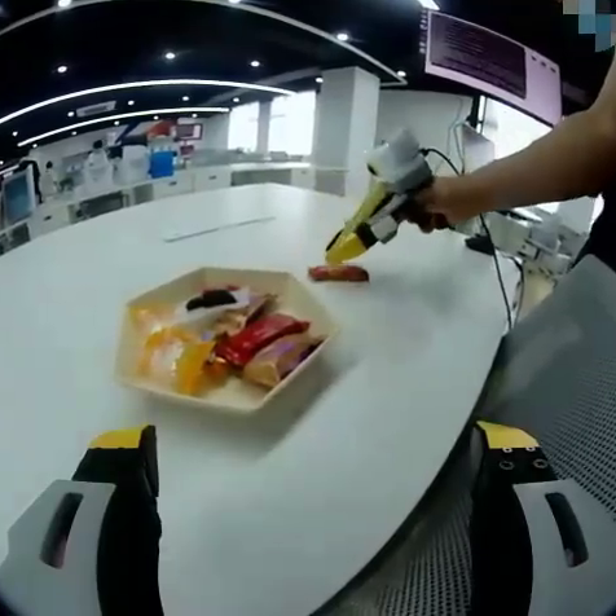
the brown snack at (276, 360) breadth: 28 mm
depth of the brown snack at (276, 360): 206 mm
